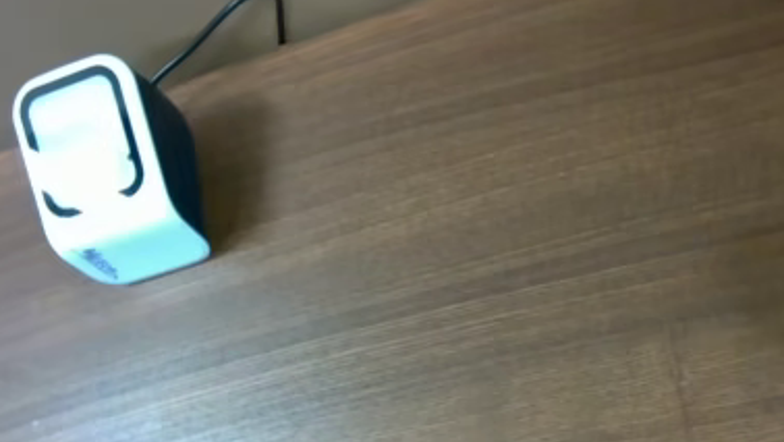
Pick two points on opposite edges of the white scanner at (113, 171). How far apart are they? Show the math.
True span: about 14.2 cm
Endpoints: (83, 59), (143, 279)
Span in the image = sqrt((143 - 83)^2 + (279 - 59)^2) = 228 px
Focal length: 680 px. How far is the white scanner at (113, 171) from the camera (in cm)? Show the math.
Depth = focal length * true span / span in the image = 680 * 14.2 / 228 = 42.4 cm
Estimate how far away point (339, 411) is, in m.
0.415
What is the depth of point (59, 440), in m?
0.455
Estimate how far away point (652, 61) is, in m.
0.431
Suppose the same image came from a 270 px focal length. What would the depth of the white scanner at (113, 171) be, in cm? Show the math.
Depth = focal length * true span / span in the image = 270 * 14.2 / 228 = 16.8 cm
